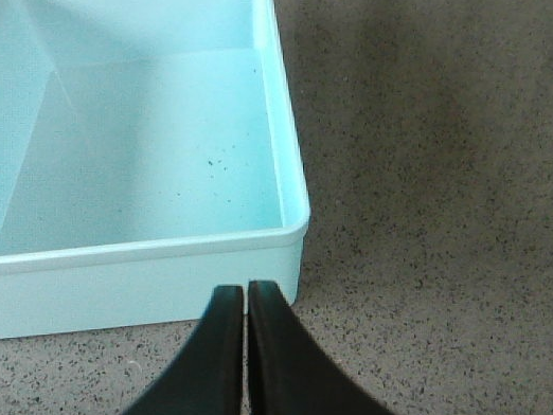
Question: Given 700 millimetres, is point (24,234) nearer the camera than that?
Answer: Yes

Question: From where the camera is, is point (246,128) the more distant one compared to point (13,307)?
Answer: Yes

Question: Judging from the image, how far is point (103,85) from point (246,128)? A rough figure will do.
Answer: 159 millimetres

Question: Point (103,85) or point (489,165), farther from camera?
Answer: Point (103,85)

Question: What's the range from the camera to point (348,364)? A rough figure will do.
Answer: 320 millimetres

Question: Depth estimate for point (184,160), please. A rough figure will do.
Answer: 428 millimetres

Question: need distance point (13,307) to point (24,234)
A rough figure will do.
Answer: 105 millimetres

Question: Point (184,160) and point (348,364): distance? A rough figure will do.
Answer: 209 millimetres

